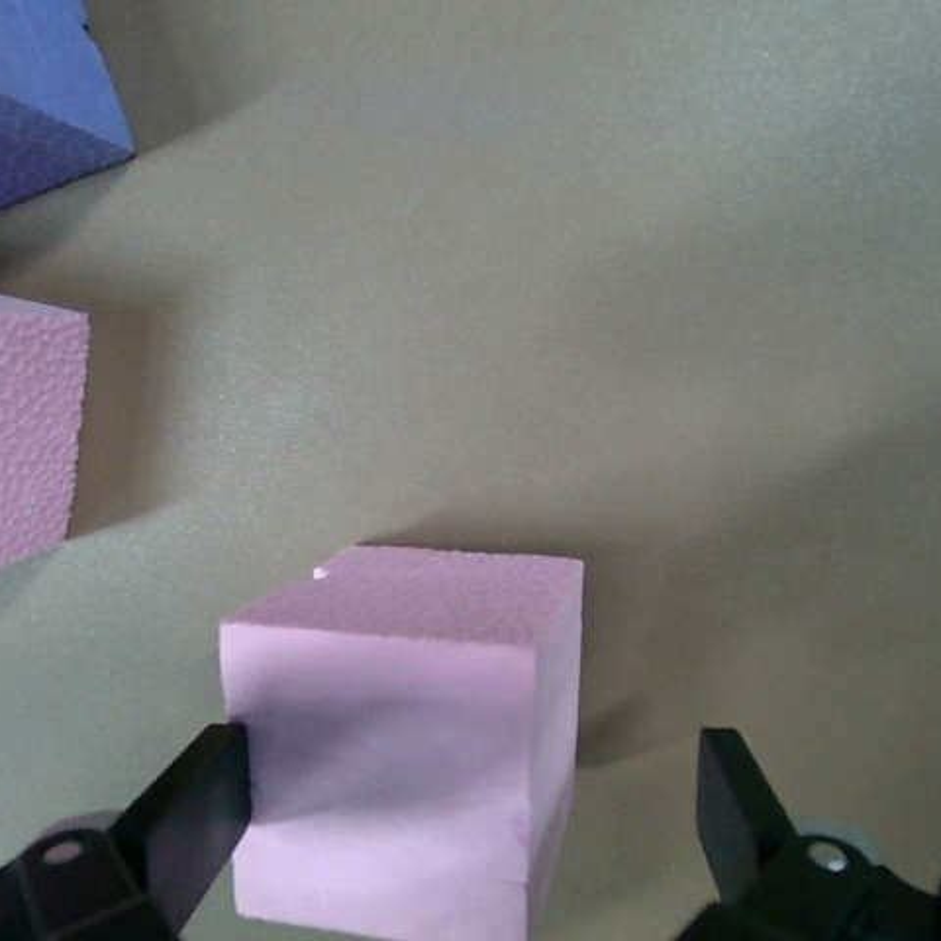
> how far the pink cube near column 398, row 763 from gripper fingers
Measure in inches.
1.2 inches
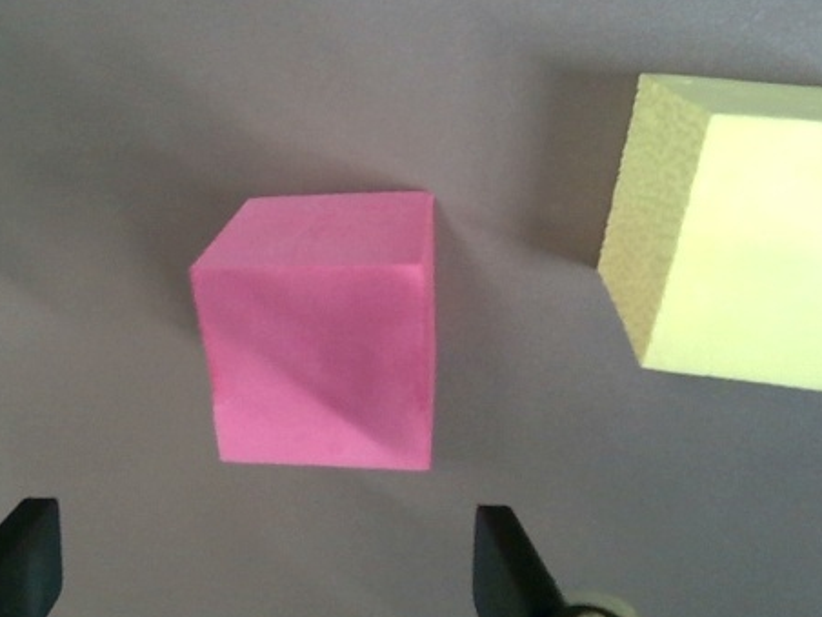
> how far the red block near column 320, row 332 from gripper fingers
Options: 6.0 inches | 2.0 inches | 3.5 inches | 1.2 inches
2.0 inches
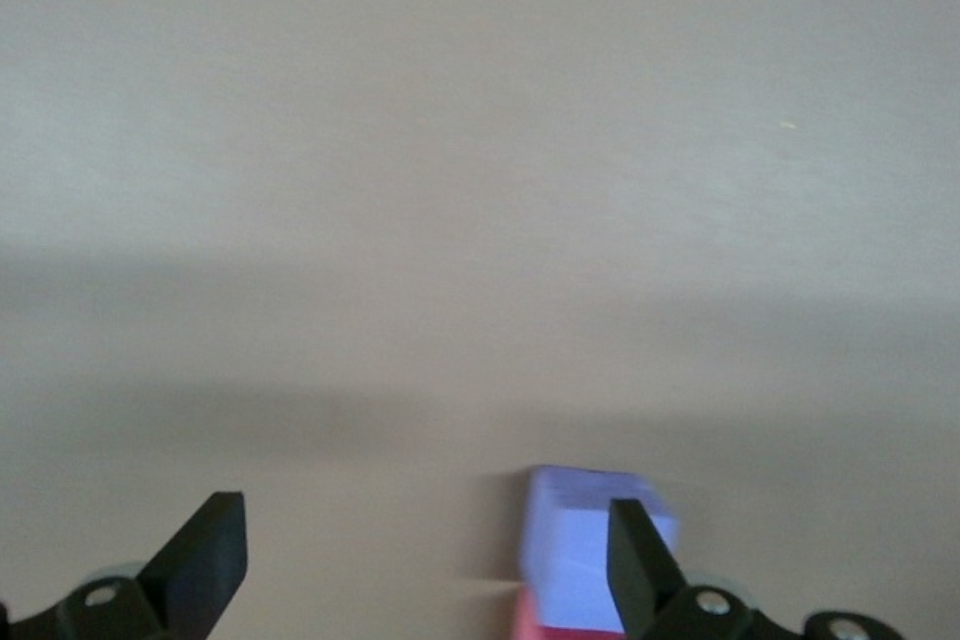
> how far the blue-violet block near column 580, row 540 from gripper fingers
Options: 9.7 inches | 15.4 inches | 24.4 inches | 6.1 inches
6.1 inches
